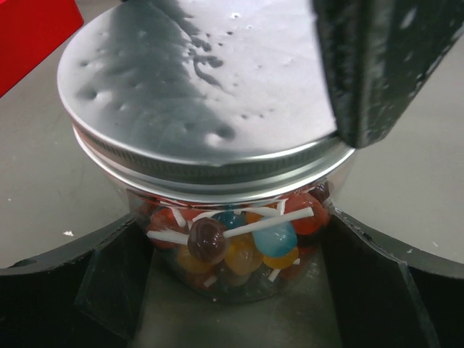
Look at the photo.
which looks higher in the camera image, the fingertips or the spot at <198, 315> the fingertips
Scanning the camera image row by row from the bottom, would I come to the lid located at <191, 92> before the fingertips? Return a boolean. false
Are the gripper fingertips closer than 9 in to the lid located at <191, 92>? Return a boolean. true
